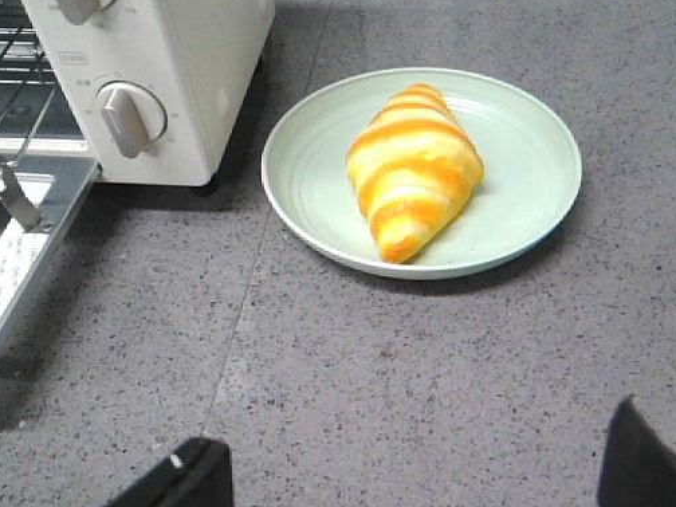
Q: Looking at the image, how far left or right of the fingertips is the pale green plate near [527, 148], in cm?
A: 8.0 cm to the right
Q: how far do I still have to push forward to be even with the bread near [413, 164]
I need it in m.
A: 0.283 m
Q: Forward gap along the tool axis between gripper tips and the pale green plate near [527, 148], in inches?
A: 13.8 in
